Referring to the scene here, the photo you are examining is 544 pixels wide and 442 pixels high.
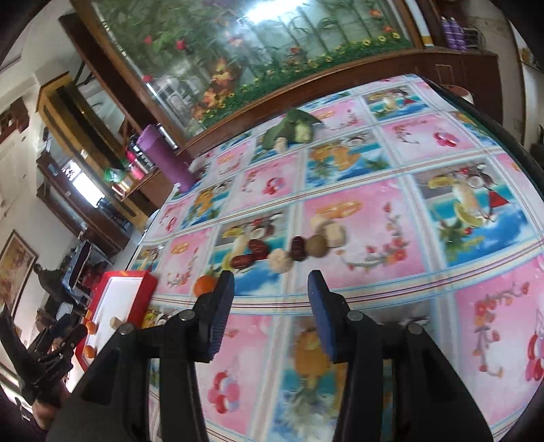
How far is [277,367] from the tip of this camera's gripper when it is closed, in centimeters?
8.7

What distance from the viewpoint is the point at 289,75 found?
1.013 meters

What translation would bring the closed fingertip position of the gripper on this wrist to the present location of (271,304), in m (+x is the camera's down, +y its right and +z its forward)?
(0.042, 0.000, 0.067)

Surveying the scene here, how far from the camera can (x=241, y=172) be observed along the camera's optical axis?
1.442 ft

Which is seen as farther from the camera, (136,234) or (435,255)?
(136,234)

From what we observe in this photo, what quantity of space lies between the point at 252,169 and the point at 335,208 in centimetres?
23.8

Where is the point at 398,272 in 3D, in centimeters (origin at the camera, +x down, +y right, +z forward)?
(4.0, 10.9, 15.0)

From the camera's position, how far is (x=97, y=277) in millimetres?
2842

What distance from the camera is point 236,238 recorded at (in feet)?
0.958

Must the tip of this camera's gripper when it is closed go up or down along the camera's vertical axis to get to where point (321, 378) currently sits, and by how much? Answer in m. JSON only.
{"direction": "down", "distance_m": 0.081}

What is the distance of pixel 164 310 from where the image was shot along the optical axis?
0.271 meters

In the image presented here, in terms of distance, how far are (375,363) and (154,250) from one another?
0.483 metres

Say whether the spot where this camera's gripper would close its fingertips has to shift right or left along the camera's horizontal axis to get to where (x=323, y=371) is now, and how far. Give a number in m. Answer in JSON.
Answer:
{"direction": "right", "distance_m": 0.040}

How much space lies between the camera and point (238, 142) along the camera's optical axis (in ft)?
1.828

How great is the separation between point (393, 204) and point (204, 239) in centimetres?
28.3

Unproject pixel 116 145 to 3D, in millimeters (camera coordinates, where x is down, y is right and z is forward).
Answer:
(-866, -1670, 1713)

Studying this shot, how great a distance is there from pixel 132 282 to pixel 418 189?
52.4cm

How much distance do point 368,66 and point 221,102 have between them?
934 millimetres

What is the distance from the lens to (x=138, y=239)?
9.566 feet

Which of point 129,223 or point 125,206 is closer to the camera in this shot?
point 125,206

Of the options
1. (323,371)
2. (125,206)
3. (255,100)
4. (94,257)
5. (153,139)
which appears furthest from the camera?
(94,257)

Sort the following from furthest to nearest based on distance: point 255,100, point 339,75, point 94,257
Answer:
point 94,257 > point 255,100 > point 339,75

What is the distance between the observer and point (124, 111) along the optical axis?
3.845 ft

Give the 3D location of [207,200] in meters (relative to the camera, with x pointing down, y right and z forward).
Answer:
(-0.052, -0.133, 0.436)

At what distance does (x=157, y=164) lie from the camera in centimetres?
50.1

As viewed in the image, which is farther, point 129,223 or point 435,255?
point 129,223

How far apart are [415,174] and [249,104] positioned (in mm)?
1205
